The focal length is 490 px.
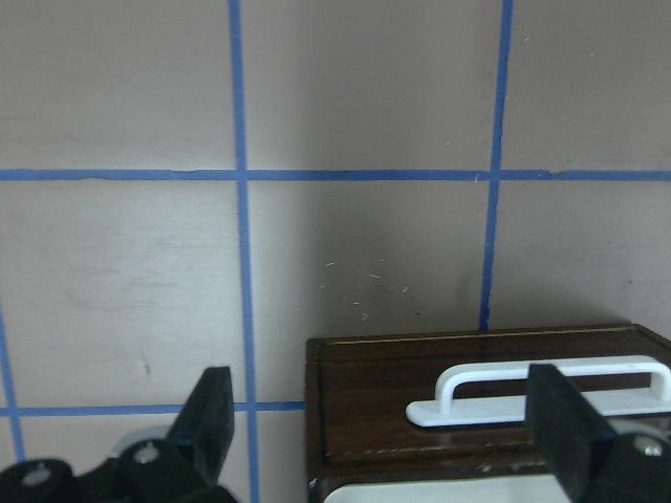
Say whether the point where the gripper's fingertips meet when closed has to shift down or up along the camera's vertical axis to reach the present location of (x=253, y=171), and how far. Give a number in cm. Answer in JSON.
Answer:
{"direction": "up", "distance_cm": 11.1}

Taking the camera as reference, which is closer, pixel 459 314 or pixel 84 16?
pixel 84 16

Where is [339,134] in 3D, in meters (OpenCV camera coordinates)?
(-0.004, -0.106, 0.452)

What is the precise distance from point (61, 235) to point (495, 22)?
442 millimetres

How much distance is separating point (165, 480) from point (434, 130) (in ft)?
1.36

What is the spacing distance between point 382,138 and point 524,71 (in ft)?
0.47

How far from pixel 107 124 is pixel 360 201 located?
238 mm

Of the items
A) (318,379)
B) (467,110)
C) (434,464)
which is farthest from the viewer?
(467,110)

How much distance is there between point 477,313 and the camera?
501 mm

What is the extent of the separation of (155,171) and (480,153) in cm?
30.3

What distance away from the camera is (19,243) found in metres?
0.46

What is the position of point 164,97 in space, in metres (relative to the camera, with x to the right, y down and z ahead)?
(-0.160, -0.135, 0.435)

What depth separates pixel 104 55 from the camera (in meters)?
0.42

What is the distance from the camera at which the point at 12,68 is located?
16.58 inches

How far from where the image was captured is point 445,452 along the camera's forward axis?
0.32m

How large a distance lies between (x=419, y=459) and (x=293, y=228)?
0.787 feet

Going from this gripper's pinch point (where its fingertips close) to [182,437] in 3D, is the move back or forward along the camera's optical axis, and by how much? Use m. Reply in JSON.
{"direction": "back", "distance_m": 0.050}

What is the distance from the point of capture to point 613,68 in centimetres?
45.4

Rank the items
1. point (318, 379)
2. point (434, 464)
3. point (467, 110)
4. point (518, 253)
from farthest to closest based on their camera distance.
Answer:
1. point (518, 253)
2. point (467, 110)
3. point (318, 379)
4. point (434, 464)

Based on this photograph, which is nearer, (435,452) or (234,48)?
(435,452)

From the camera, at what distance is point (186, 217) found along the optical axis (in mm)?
460

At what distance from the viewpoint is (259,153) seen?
451 millimetres

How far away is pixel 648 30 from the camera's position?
44.8 cm

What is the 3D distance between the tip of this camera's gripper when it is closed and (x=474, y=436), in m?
0.22

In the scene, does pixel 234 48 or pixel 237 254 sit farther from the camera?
pixel 237 254

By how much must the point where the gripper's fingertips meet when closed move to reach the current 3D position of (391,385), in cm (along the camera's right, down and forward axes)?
(2.7, 7.2, 24.2)

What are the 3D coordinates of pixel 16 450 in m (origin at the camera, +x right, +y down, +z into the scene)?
(-0.337, 0.206, 0.502)
